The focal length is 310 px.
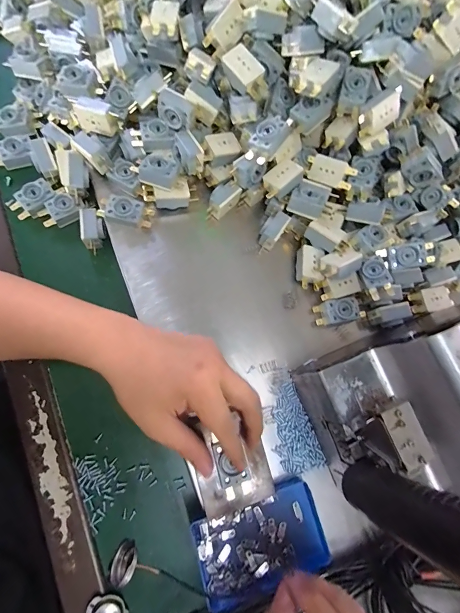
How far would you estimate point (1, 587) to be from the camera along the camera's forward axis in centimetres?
26.7

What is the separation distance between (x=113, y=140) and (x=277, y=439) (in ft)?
1.209

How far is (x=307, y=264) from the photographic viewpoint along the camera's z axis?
34.3cm

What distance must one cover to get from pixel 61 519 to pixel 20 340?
0.173 metres

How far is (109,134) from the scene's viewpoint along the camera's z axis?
343mm

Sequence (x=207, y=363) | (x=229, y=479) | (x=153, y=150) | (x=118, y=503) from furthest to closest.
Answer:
(x=153, y=150)
(x=118, y=503)
(x=229, y=479)
(x=207, y=363)

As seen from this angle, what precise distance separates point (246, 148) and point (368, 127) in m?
0.127

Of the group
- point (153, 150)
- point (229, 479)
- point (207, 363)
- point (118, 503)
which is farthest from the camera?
point (153, 150)

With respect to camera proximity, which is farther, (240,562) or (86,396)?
(86,396)

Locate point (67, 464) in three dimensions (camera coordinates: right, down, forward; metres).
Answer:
(-0.157, 0.153, 0.301)

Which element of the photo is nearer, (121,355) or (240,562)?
(121,355)

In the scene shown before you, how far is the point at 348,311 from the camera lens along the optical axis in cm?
33.8

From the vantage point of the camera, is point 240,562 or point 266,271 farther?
point 266,271

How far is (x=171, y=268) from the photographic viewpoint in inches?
13.46

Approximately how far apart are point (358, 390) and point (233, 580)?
20.2 cm

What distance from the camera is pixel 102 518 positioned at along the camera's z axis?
0.295 m

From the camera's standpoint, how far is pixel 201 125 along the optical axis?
13.76 inches

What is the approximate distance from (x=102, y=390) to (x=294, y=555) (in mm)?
242

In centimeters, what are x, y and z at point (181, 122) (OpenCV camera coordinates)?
(-5.1, -19.6, 33.0)

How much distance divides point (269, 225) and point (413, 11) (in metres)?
0.256

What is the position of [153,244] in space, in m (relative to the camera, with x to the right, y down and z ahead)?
(-0.084, -0.069, 0.344)

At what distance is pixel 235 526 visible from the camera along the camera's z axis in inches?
11.20

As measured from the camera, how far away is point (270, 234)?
1.117 feet
